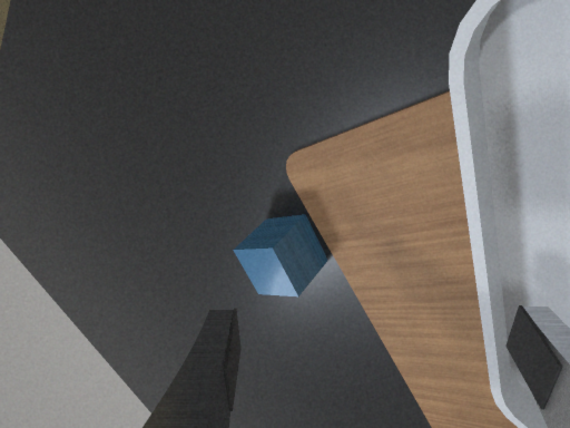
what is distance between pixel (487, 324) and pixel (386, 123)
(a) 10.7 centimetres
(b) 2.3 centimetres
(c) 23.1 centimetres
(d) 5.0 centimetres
a
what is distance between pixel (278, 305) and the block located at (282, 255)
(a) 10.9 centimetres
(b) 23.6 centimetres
a
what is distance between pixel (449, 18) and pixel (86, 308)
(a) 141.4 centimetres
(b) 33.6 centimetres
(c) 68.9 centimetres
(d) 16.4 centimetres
c
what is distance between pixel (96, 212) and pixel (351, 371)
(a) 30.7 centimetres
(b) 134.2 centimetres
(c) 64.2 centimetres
a
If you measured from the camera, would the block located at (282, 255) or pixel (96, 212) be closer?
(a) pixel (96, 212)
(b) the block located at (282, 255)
b
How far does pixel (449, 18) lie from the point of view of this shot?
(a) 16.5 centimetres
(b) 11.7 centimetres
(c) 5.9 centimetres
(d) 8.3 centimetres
a
